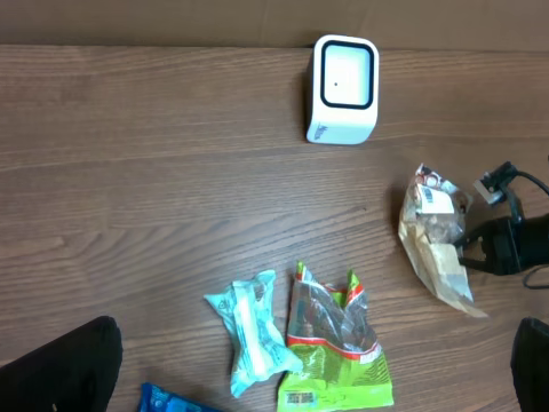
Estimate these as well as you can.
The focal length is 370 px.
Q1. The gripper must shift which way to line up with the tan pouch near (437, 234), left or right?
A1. Right

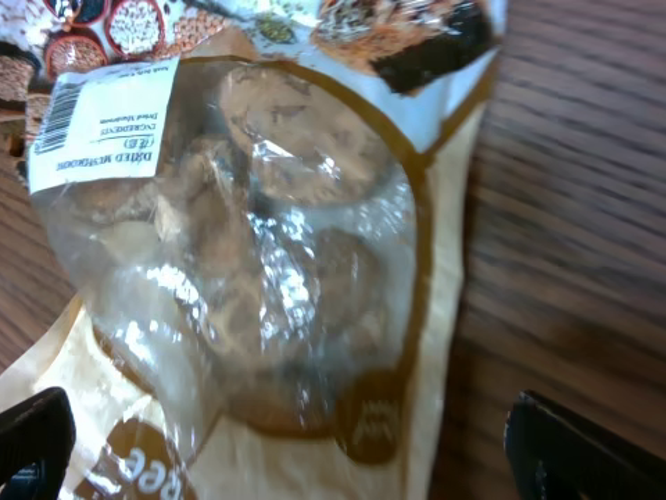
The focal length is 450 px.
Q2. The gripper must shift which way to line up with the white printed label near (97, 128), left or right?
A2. Left

